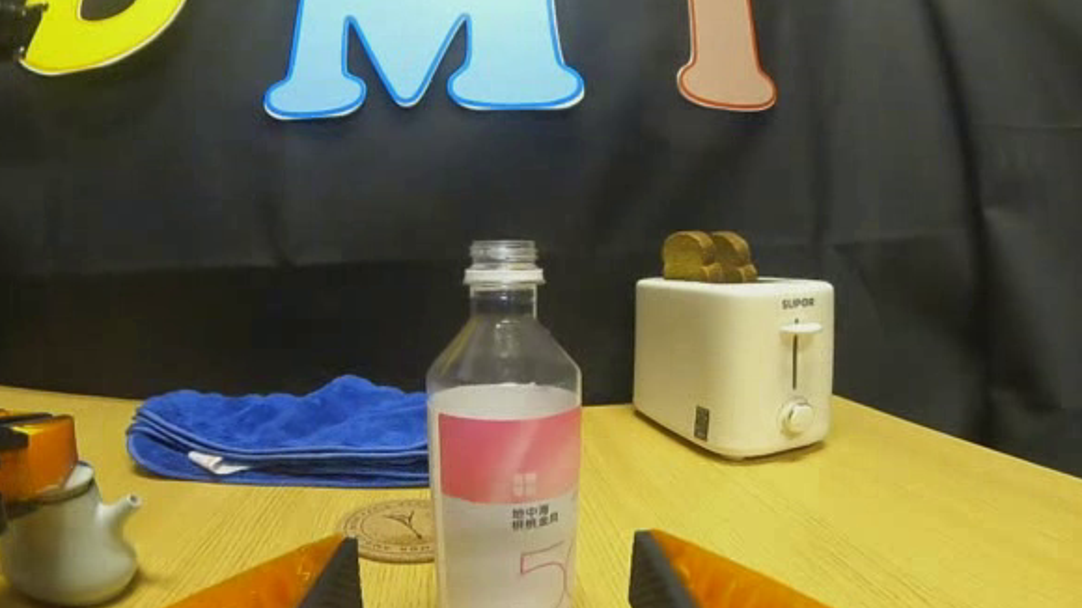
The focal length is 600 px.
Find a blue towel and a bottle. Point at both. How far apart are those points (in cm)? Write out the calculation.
Blue towel: at (329, 439), depth ≈ 43.6 cm
Bottle: at (502, 383), depth ≈ 19.7 cm
Offset in the image plane ≈ 16.1 cm
Depth offset = 43.6 - 19.7 = 23.9 cm
Distance = √(offset in the image plane² + depth offset²) = √(16.1² + 23.9²) = 28.8 cm
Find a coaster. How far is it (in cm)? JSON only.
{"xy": [387, 523], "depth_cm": 34.7}
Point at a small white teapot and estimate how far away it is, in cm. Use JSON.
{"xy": [64, 551], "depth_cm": 20.1}
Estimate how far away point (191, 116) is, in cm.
59.1
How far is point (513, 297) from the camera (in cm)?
21.0
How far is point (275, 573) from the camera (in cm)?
11.7
